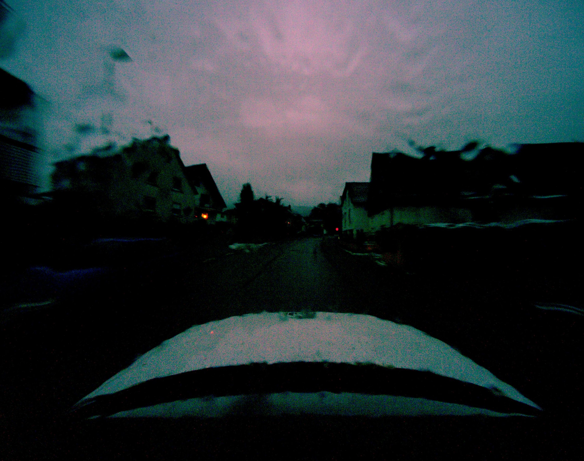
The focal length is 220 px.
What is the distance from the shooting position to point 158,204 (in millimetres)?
20504

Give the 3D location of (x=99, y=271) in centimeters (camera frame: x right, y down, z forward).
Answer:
(-329, 71, 367)

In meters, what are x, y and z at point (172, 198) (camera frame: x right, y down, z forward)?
(-12.38, -3.03, 21.86)

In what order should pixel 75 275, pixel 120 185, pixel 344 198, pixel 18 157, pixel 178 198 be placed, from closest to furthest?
pixel 75 275
pixel 18 157
pixel 120 185
pixel 178 198
pixel 344 198

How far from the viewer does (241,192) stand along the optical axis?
38.6 meters

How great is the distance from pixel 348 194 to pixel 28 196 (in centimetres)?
3043

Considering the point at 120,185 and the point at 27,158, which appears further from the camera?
the point at 120,185

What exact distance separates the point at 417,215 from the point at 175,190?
75.0 feet

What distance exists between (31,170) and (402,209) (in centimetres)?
1972

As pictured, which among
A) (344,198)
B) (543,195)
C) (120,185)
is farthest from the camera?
(344,198)

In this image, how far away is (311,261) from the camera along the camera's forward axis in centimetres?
1121

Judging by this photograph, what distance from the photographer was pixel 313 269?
8.55 metres

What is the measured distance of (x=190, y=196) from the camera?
24.2 metres

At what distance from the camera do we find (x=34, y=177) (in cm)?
589

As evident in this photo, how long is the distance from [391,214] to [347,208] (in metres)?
14.9

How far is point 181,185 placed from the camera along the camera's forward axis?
75.8ft

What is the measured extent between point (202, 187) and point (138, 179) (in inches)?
787

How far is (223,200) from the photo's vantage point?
4070 centimetres

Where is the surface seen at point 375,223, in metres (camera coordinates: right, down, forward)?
(8.22, -0.55, 22.79)

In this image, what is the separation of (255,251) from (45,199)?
36.0ft

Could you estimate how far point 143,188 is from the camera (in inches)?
755

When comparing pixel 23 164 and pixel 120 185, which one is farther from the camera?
pixel 120 185

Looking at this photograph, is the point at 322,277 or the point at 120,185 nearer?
the point at 322,277
